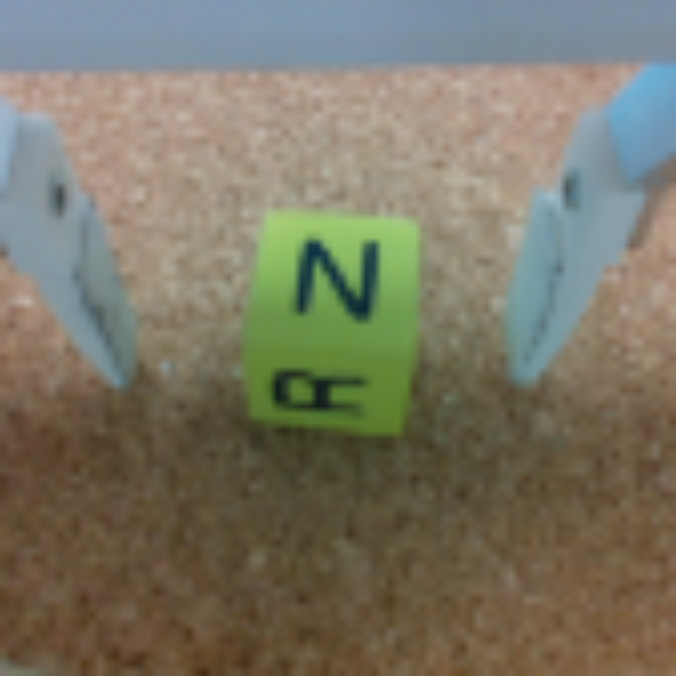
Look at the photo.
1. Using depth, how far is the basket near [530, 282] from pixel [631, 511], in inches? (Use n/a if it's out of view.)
n/a
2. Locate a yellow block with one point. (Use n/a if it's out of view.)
[333, 317]
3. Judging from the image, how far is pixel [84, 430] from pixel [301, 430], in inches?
1.9 in.
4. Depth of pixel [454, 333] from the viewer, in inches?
8.2 in.
